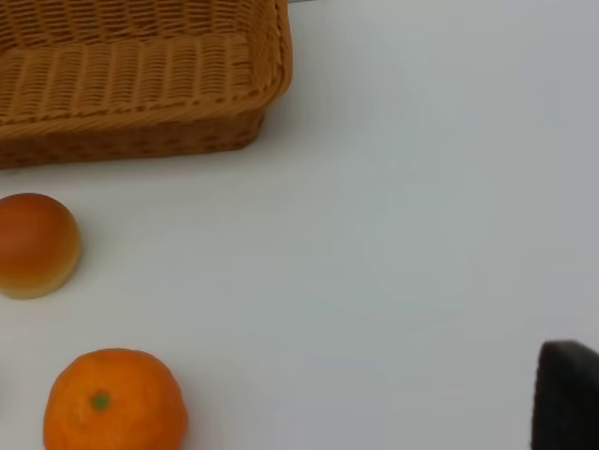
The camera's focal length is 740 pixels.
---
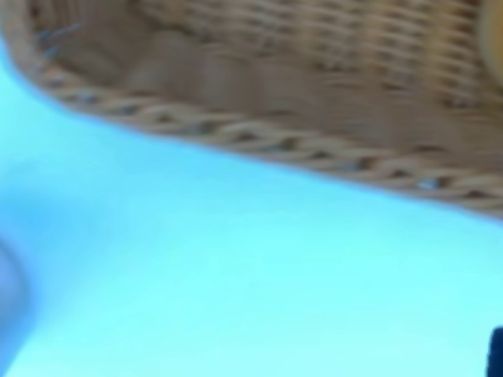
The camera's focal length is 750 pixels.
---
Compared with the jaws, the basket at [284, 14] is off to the right.
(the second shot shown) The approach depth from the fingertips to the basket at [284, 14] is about 7 in.
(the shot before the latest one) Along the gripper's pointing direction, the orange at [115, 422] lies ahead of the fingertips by 7 in.
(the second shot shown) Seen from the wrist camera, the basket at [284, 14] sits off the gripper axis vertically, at 1 in up.
